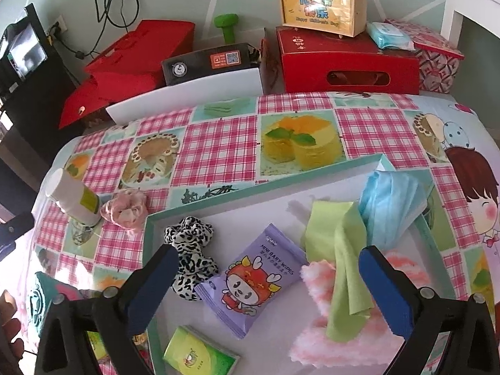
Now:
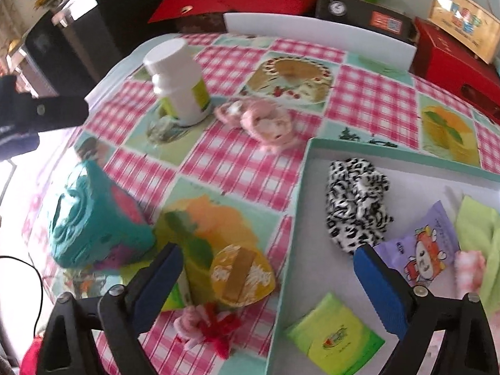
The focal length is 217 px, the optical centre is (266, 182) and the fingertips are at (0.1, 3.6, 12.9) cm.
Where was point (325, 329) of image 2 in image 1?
[181, 352]
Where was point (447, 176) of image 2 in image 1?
[291, 190]
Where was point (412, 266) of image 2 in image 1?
[229, 297]
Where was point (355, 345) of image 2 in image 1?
[208, 363]
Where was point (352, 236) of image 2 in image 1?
[180, 283]
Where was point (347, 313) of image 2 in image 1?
[192, 339]
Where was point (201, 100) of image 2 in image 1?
[90, 206]
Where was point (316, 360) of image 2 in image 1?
out of view
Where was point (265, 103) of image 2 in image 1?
[124, 196]
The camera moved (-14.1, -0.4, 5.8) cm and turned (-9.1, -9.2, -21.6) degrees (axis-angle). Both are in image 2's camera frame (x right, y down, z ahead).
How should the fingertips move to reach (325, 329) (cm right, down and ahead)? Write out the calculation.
In image 1: (181, 352)
Lens distortion: too large to triangulate
Depth by eye ~ 12.1 cm
Right of the camera ~ 4.0 cm
Down from the camera ~ 10.1 cm
From the fingertips = (right, down, depth) - fingertips = (4.0, 10.1, 12.1) - (0.1, 3.6, 12.9) = (3.9, 6.5, -0.8) cm
Between the fingers? no
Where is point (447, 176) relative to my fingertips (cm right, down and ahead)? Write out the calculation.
In image 1: (291, 190)
Lens distortion: too large to triangulate
Depth by eye ~ 18.1 cm
Right of the camera ~ 20.3 cm
Down from the camera ~ -0.7 cm
From the fingertips = (right, down, depth) - fingertips = (20.3, -0.7, 18.1) - (0.1, 3.6, 12.9) = (20.2, -4.3, 5.2) cm
Between the fingers? no
